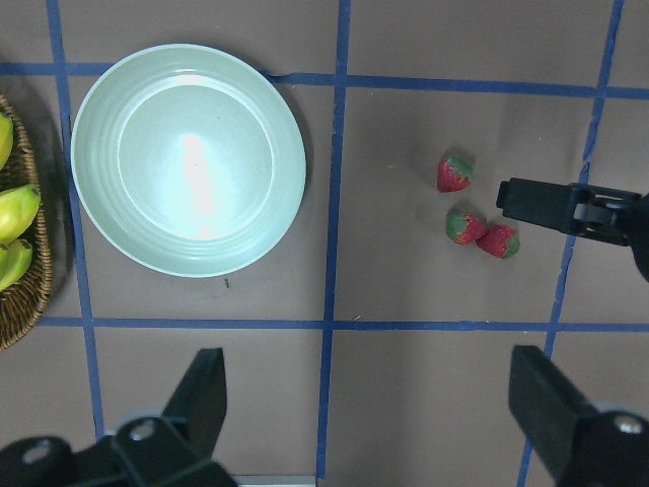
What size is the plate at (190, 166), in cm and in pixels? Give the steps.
Physical span ≈ 19.5 cm
Edges: (71, 160), (304, 160)
Span in pixels = 304 − 71 = 233 px
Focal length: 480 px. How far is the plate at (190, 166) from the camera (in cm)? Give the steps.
Depth = focal length × physical span ÷ span in pixels = 480 × 19.5 ÷ 233 = 40.2 cm
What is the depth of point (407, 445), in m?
0.532
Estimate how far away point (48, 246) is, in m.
0.405
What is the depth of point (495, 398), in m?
0.520
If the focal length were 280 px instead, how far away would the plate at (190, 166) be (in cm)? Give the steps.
Depth = focal length × physical span ÷ span in pixels = 280 × 19.5 ÷ 233 = 23.4 cm
